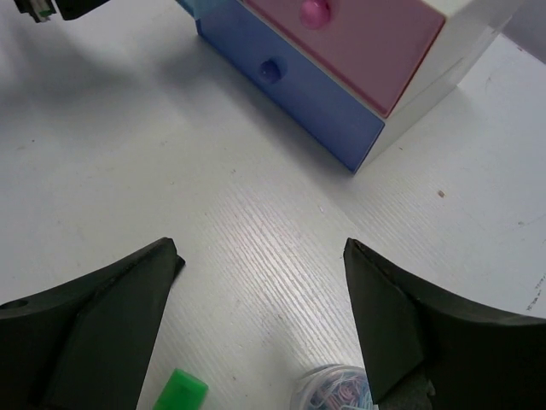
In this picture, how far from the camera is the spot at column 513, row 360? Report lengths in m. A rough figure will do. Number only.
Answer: 0.05
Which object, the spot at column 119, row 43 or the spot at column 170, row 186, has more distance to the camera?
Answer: spot at column 119, row 43
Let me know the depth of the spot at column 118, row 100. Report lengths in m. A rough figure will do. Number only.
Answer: 0.32
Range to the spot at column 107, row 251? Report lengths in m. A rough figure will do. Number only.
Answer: 0.26
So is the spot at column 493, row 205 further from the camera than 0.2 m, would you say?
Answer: Yes.
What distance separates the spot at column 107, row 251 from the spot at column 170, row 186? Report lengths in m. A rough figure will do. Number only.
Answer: 0.07
